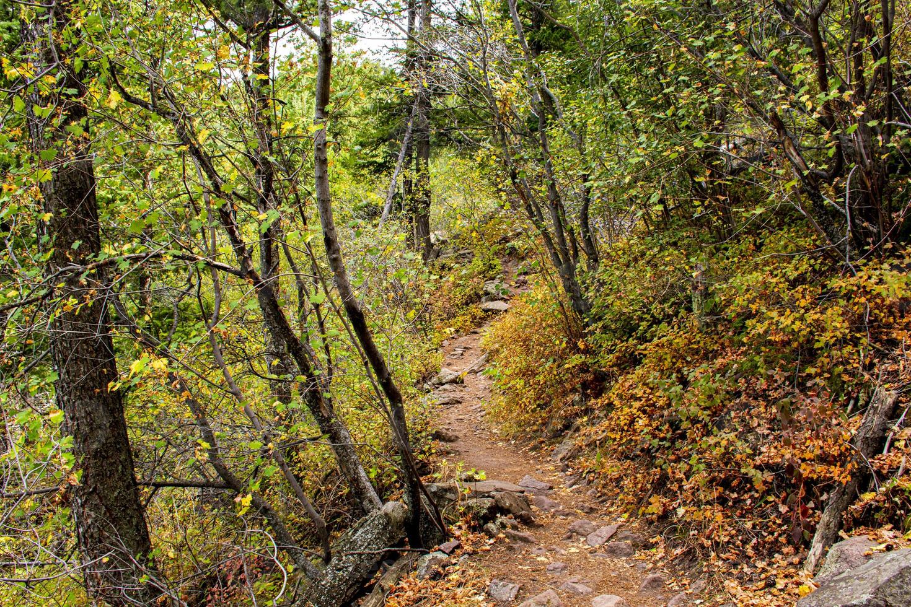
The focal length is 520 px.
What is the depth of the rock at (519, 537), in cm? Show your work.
Edges: (502, 532), (535, 538)
Real size ≈ 34.1 cm
Apparent size = √((535 − 502)² + (538 − 532)²) = 34 px
Distance from the camera = focal length × real size / apparent size = 520 × 34.1 / 34 = 521.5 cm
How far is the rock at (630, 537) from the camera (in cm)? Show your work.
Edges: (617, 532), (644, 544)
Real size ≈ 28.5 cm
Apparent size = √((644 − 617)² + (544 − 532)²) = 30 px
Distance from the camera = focal length × real size / apparent size = 520 × 28.5 / 30 = 494.0 cm
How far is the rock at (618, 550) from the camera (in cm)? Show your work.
Edges: (605, 549), (634, 549)
Real size ≈ 26.9 cm
Apparent size = 634 − 605 = 29 px
Distance from the camera = focal length × real size / apparent size = 520 × 26.9 / 29 = 482.3 cm
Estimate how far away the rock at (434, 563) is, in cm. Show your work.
Edges: (417, 577), (447, 554)
Real size ≈ 37.1 cm
Apparent size = √((447 − 417)² + (577 − 554)²) = 38 px
Distance from the camera = focal length × real size / apparent size = 520 × 37.1 / 38 = 507.7 cm
